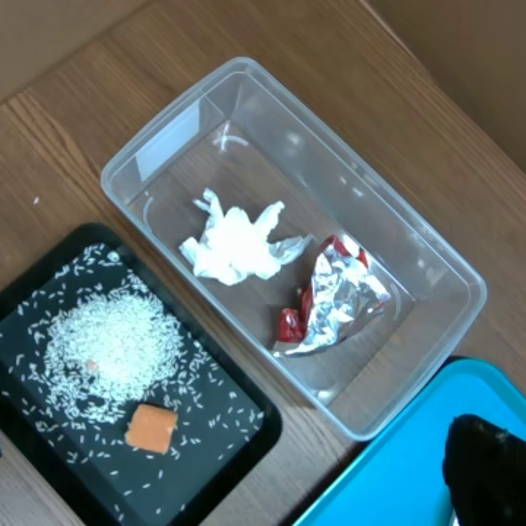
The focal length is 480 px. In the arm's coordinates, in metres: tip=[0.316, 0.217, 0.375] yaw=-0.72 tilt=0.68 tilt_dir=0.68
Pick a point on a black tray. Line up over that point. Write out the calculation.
Black tray: pixel (177, 487)
Where the gripper would land: (167, 377)
Gap right in the picture ≈ 0.013 m
Gap up in the picture ≈ -0.101 m
Picture right, in the arm's axes = (cos(yaw), sin(yaw)) = (cos(-0.72), sin(-0.72)) = (0.752, -0.659)
Picture up, in the arm's axes = (-sin(yaw), cos(yaw)) = (0.659, 0.752)
Move = gap right × picture right + gap up × picture up = 0.013 × (0.752, -0.659) + (-0.101) × (0.659, 0.752) = (-0.057, -0.085) m
New position = tip + move = (0.316, 0.217) + (-0.057, -0.085) = (0.259, 0.132) m
Length of the move = √((-0.057)² + (-0.085)²) = 0.102 m
Lined up before moving (within 0.02 m)? 0.102 ≥ 0.02, so no
